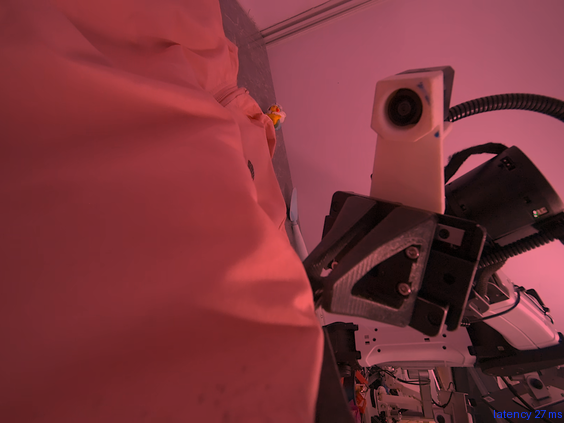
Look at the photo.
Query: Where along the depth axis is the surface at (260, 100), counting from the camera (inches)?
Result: 23.4 inches
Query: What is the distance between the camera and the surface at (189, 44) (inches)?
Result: 10.5 inches
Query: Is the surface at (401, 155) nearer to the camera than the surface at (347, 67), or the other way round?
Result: the surface at (401, 155)
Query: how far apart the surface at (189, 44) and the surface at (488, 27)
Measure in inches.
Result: 29.6 inches
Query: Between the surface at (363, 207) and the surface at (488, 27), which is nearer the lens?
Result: the surface at (363, 207)
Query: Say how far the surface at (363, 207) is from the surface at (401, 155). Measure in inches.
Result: 1.6 inches
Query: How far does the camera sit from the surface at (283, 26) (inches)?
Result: 27.7 inches
